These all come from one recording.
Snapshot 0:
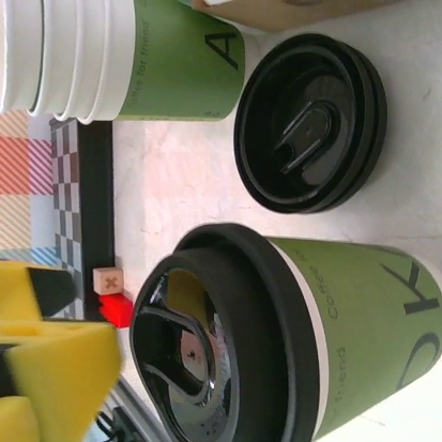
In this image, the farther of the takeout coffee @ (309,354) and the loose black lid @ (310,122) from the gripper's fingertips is the loose black lid.
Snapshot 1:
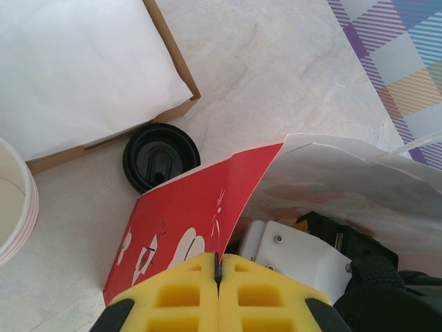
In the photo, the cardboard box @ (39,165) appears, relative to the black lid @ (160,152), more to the left.
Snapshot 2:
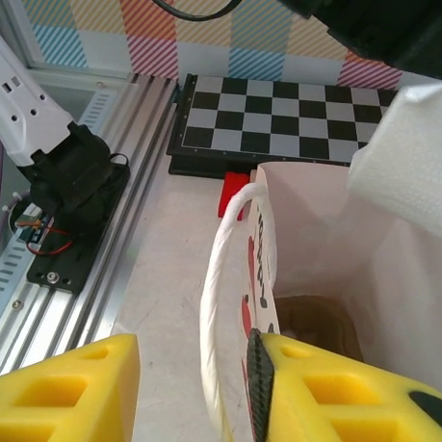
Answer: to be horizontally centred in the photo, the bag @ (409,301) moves left.
